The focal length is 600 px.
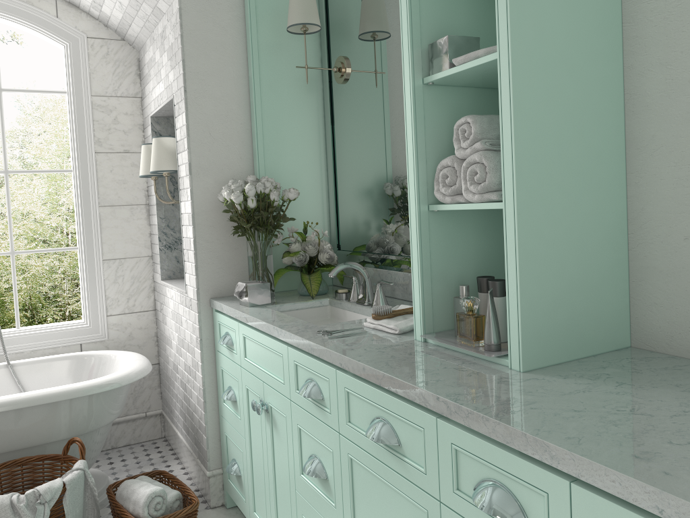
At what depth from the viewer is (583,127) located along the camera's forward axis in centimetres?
168

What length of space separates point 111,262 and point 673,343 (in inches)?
138

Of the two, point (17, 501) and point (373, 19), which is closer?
point (17, 501)

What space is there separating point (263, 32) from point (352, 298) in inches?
60.6

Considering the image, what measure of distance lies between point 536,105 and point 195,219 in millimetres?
2062

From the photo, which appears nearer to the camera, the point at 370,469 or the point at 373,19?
the point at 370,469

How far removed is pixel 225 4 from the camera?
10.6ft

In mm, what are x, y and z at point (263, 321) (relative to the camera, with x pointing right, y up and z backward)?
(-342, -365, -2491)

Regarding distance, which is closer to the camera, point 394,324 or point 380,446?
point 380,446

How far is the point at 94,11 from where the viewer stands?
3.92 metres

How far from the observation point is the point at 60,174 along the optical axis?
8548mm

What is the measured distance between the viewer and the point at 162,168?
11.1ft

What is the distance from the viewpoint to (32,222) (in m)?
8.39

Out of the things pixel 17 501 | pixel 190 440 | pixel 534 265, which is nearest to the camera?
pixel 534 265

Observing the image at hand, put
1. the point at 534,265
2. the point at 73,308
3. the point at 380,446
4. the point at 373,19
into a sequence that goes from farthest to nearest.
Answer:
1. the point at 73,308
2. the point at 373,19
3. the point at 380,446
4. the point at 534,265

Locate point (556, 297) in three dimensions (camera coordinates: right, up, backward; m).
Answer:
(0.58, -0.17, -1.64)

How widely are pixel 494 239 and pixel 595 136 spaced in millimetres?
545

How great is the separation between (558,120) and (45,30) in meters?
3.54

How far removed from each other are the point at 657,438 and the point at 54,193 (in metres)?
8.83

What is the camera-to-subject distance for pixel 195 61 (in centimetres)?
315

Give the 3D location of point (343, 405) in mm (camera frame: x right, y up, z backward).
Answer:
(-5, -544, -1900)

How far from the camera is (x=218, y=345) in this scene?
124 inches

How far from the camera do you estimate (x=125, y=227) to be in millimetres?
4147
